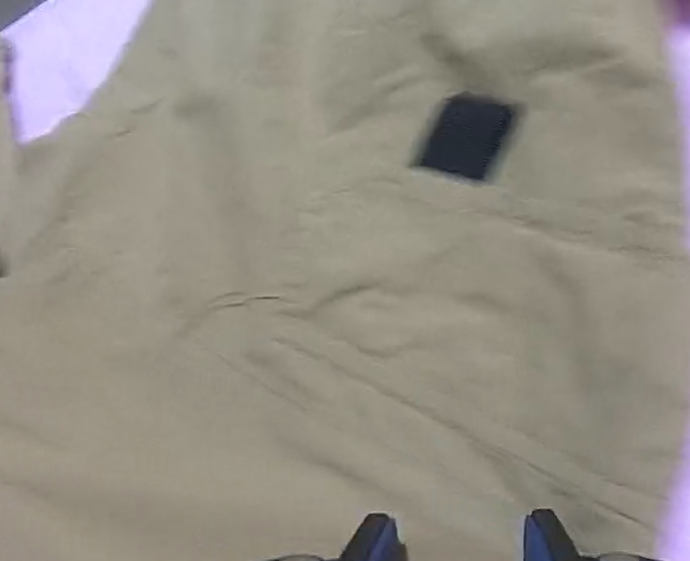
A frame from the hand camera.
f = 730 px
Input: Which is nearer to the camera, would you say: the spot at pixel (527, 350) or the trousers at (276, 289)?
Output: the spot at pixel (527, 350)
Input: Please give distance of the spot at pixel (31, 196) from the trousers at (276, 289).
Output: about 16.1 centimeters
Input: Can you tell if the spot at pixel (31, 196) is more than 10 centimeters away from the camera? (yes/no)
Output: yes
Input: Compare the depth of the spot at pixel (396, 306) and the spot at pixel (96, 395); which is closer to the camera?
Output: the spot at pixel (396, 306)
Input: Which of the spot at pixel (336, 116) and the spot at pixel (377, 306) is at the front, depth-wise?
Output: the spot at pixel (377, 306)
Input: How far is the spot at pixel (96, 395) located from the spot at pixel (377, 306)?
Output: about 10.2 centimeters
